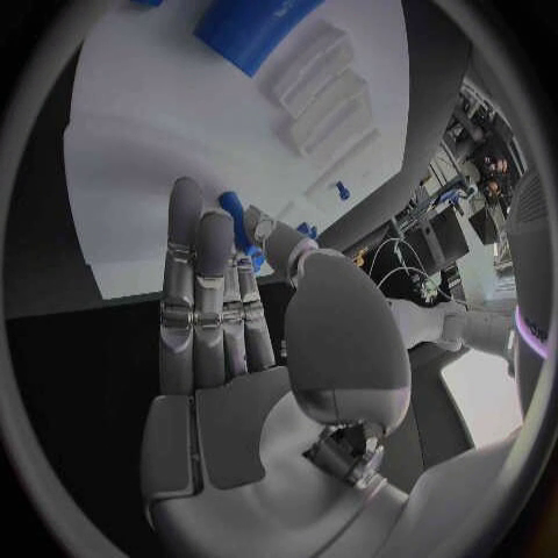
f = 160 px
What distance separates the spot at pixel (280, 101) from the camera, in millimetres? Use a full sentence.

The spot at pixel (280, 101) has a depth from the camera of 82 mm.

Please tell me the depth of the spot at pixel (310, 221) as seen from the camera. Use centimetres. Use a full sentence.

In camera coordinates, the spot at pixel (310, 221) has a depth of 26.2 cm.

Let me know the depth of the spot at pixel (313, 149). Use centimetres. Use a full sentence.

From the lens, the spot at pixel (313, 149) is about 12.7 cm away.

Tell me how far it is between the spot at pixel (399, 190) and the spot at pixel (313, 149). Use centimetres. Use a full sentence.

The segment joining the spot at pixel (399, 190) and the spot at pixel (313, 149) has a length of 35.8 cm.

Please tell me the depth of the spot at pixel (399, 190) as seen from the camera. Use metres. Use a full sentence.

Relative to the camera, the spot at pixel (399, 190) sits at a depth of 0.312 m.

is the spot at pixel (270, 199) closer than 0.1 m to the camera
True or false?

False

